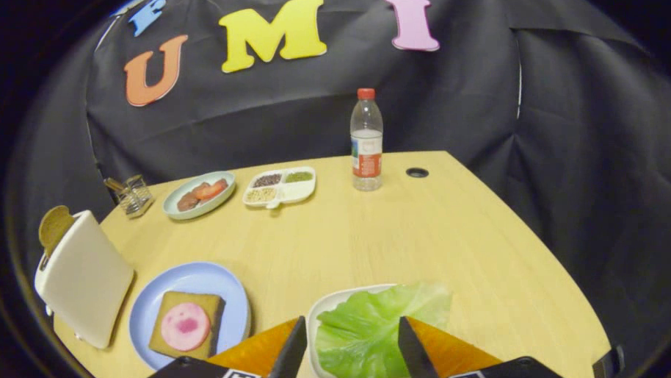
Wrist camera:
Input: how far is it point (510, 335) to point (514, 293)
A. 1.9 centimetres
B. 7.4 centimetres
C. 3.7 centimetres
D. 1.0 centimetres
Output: B
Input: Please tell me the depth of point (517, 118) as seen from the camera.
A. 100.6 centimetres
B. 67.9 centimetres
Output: B
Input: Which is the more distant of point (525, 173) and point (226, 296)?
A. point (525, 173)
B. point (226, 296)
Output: A
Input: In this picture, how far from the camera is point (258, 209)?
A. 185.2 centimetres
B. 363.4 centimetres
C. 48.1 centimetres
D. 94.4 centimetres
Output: C
